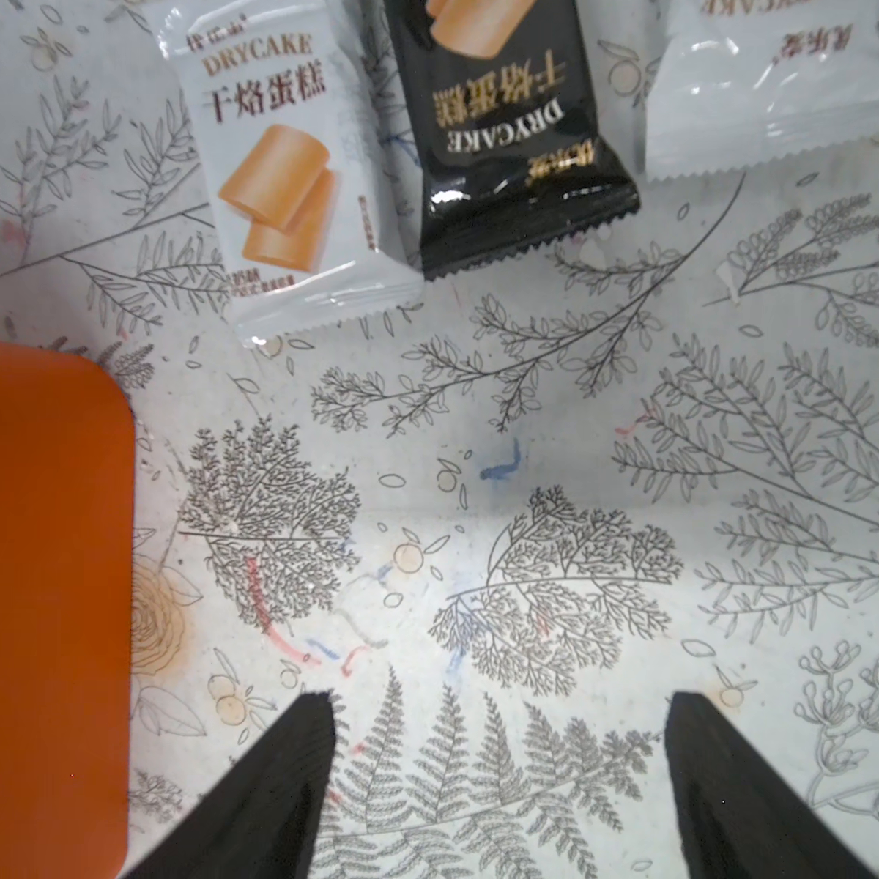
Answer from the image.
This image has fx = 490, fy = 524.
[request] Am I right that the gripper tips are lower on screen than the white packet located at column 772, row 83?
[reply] yep
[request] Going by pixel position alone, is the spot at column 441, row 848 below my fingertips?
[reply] yep
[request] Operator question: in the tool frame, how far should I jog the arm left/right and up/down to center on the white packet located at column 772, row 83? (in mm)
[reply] right: 61 millimetres, then up: 105 millimetres
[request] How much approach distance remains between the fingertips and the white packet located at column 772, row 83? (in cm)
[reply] 7.1 centimetres
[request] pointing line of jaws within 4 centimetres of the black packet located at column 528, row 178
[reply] nope
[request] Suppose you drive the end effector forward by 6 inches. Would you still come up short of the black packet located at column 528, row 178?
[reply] nope
